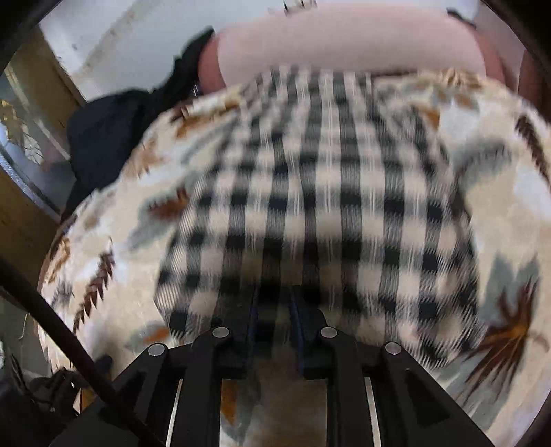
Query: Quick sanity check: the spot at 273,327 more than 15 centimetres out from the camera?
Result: nope
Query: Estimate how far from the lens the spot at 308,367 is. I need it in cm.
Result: Around 6.5 centimetres.
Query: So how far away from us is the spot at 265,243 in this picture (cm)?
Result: I'd estimate 12.8 centimetres.
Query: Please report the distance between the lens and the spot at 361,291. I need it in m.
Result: I'd estimate 0.104 metres.
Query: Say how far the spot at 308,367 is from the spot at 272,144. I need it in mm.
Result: They're about 152 millimetres apart.
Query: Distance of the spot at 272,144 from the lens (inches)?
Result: Looks like 6.2 inches.
